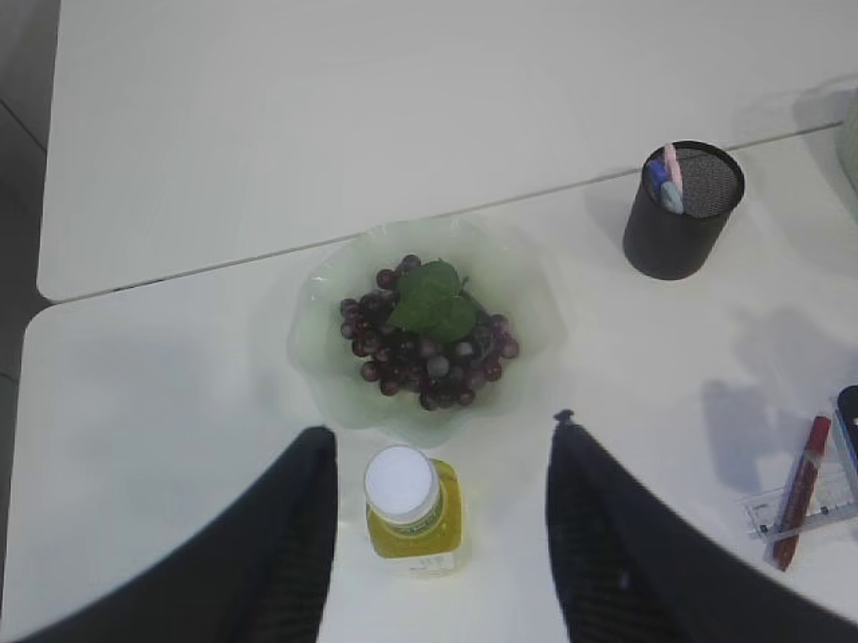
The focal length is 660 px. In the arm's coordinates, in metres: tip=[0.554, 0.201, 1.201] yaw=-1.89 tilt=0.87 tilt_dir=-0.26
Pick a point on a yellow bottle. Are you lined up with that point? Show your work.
Yellow bottle: pixel (413, 507)
Where the gripper would land if lowered straight down: (476, 618)
Error right in the image: about -0.030 m
Error up in the image: about 0.042 m
Image right, in the arm's axes = (cos(yaw), sin(yaw)) = (cos(-1.89), sin(-1.89)) = (-0.314, -0.949)
Image up, in the arm's axes = (-sin(yaw), cos(yaw)) = (0.949, -0.314)
Move = error right * image right + error up * image up = -0.030 * (-0.314, -0.949) + 0.042 * (0.949, -0.314) = (0.049, 0.015) m
Goal = tip + move = (0.554, 0.201) + (0.049, 0.015) = (0.603, 0.216) m
Length of the move = sqrt(0.049^2 + 0.015^2) = 0.051 m
Lined up (within 0.02 m)? 0.051 >= 0.02, so no
